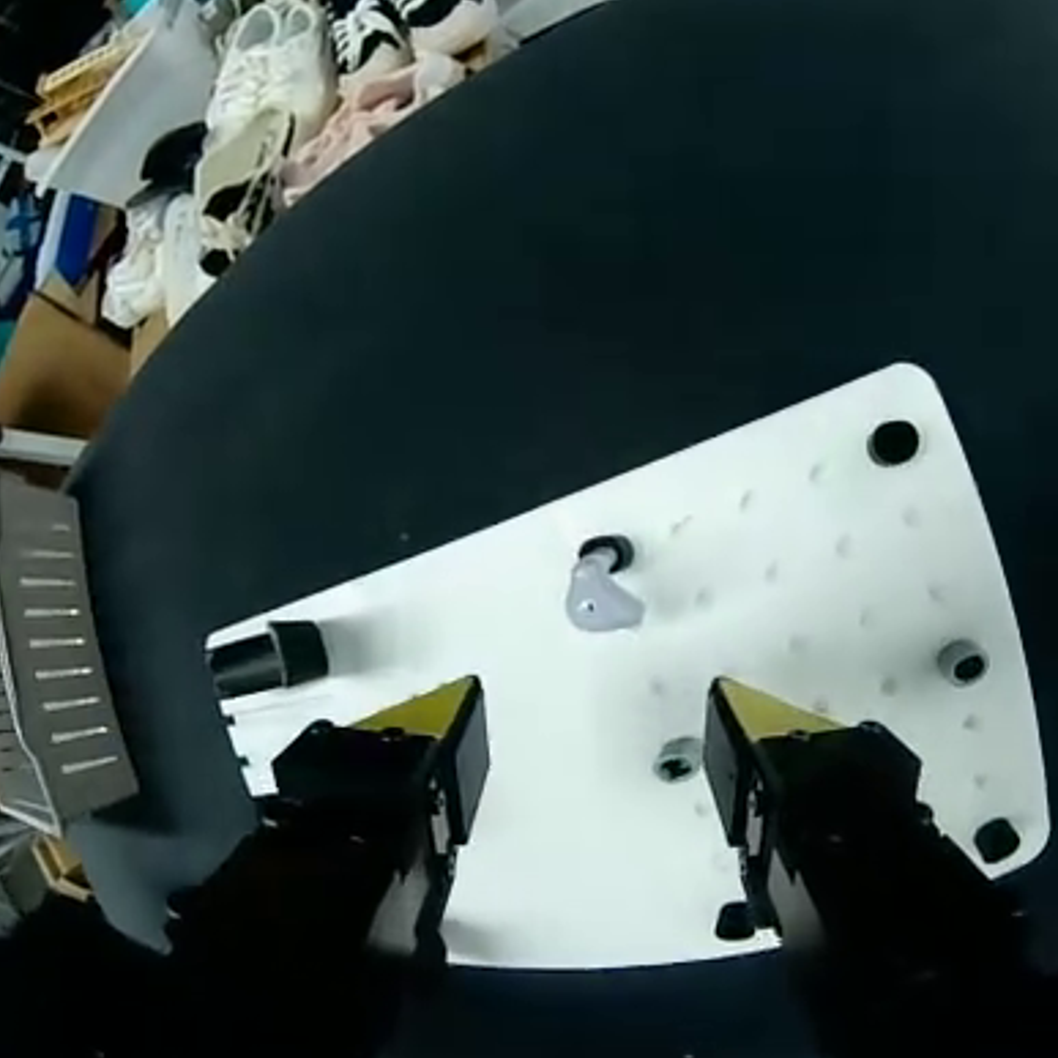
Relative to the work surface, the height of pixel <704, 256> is 0.000 m.
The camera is 0.161 m above the work surface.
